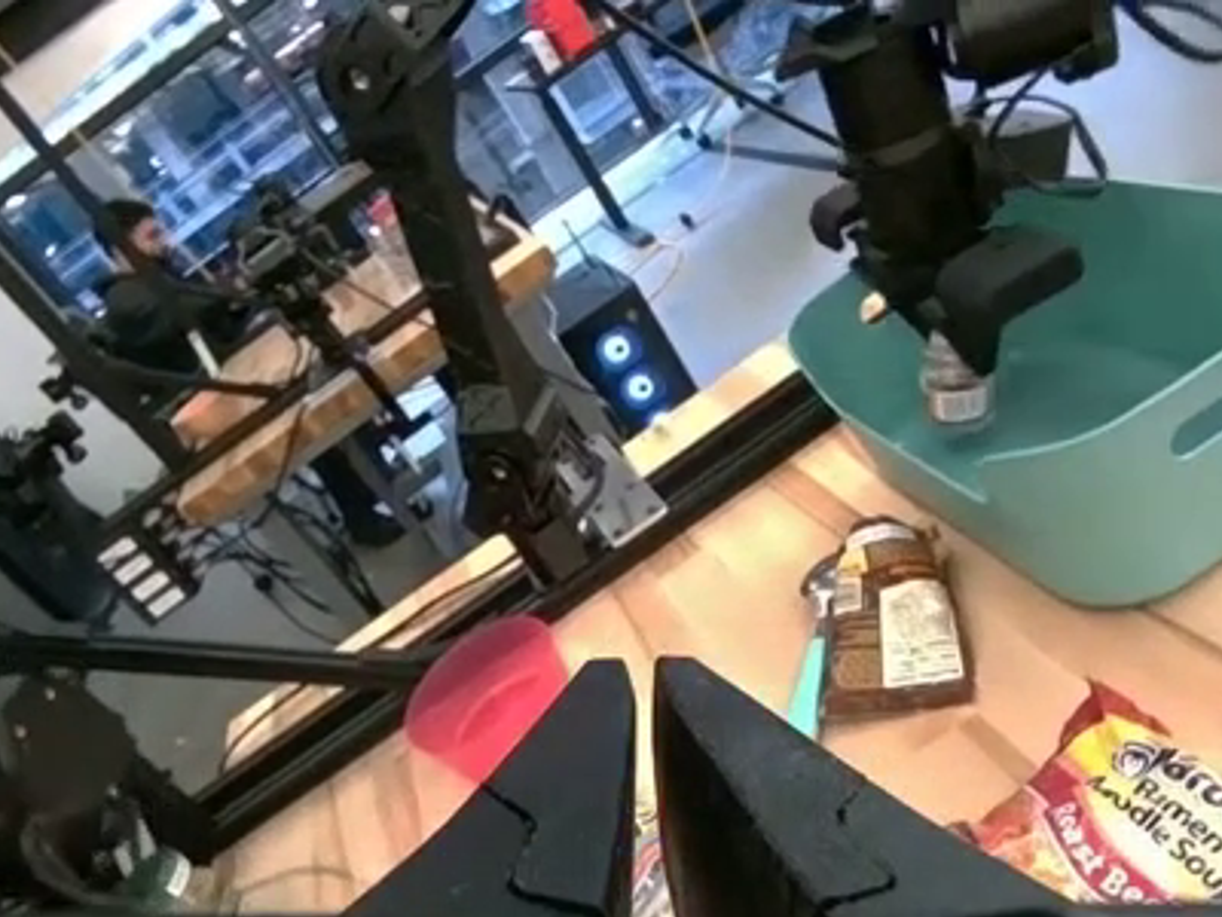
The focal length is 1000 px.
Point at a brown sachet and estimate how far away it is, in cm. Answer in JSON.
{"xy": [896, 646], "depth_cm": 52.3}
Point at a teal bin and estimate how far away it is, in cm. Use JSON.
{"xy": [1162, 441], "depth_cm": 41.9}
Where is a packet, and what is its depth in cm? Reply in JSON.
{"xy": [1128, 826], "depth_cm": 34.8}
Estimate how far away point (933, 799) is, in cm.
45.6
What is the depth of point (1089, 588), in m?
0.474
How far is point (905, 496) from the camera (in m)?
0.621
